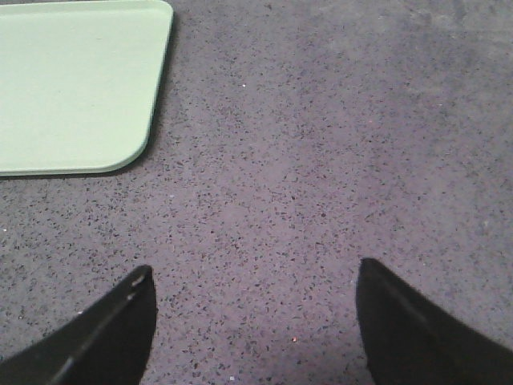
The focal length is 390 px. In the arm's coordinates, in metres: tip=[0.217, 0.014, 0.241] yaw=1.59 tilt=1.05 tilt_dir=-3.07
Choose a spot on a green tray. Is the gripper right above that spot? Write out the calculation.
Green tray: at (81, 62)
Going straight down, the gripper lands: below the image
Offset right in the image ≈ -0.196 m
Offset up in the image ≈ 0.316 m
Image right, in the arm's axes = (cos(yaw), sin(yaw)) = (cos(1.59), sin(1.59)) = (-0.019, 1.000)
Image up, in the arm's axes = (-sin(yaw), cos(yaw)) = (-1.000, -0.019)
Move = offset right × image right + offset up × image up = -0.196 × (-0.019, 1.000) + 0.316 × (-1.000, -0.019) = (-0.312, -0.202) m
New position = tip + move = (0.217, 0.014) + (-0.312, -0.202) = (-0.095, -0.188) m
Distance to move = √((-0.312)² + (-0.202)²) = 0.372 m
Lined up (within 0.02 m)? 0.372 ≥ 0.02, so no
